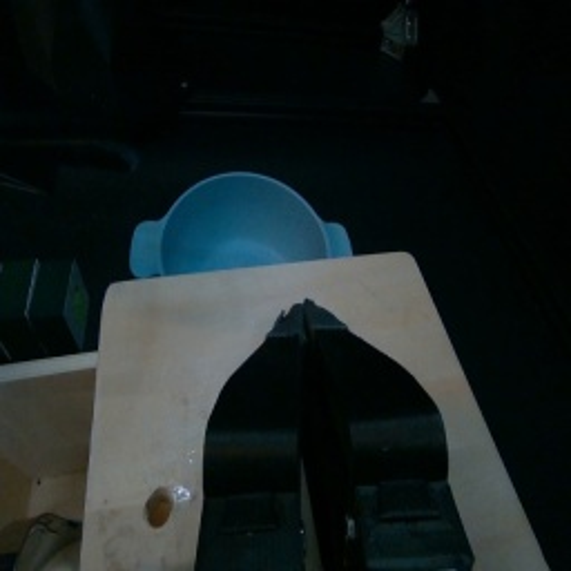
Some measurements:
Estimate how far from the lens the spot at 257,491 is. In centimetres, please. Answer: Somewhere near 7 centimetres.
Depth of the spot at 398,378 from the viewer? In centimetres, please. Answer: It's about 9 centimetres away.
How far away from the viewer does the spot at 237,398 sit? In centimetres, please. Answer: 8 centimetres or so.
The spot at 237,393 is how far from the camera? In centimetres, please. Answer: Roughly 8 centimetres from the viewpoint.
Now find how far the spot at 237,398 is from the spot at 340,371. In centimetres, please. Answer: Estimated: 3 centimetres.
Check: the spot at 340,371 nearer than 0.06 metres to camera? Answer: no
